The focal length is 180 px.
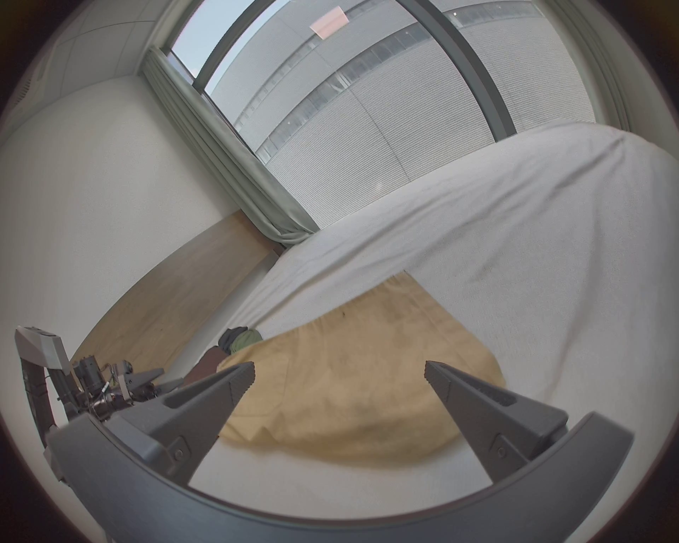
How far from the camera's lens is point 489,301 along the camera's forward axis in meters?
0.182

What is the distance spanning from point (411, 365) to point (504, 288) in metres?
0.149

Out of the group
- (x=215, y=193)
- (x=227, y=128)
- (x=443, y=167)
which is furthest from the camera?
(x=215, y=193)

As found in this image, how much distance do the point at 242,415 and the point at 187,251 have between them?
997 mm

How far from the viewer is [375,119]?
2.746ft

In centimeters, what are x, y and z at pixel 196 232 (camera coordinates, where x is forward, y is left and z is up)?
(97.3, 91.2, 25.5)

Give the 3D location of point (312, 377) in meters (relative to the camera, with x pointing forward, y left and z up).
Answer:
(0.251, 0.039, -0.157)

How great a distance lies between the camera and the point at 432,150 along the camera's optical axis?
0.850 m

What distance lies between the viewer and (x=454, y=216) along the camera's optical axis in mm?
366

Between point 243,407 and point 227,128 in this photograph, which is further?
point 227,128

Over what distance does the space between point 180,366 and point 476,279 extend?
1158 millimetres

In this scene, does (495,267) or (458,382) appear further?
(495,267)

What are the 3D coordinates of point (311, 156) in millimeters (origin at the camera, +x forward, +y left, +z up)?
(1049, 176, 743)

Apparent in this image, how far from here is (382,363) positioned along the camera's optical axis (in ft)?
0.657

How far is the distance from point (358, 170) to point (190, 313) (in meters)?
1.244

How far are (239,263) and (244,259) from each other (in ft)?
0.170

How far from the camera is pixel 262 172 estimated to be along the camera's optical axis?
1.076 meters

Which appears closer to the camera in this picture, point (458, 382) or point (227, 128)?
point (458, 382)

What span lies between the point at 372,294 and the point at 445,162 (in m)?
1.023

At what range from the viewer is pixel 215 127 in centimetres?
87.4

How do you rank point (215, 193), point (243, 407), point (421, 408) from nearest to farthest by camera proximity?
point (421, 408), point (243, 407), point (215, 193)

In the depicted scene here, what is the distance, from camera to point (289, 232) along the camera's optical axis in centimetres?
129.2

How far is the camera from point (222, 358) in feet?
1.440
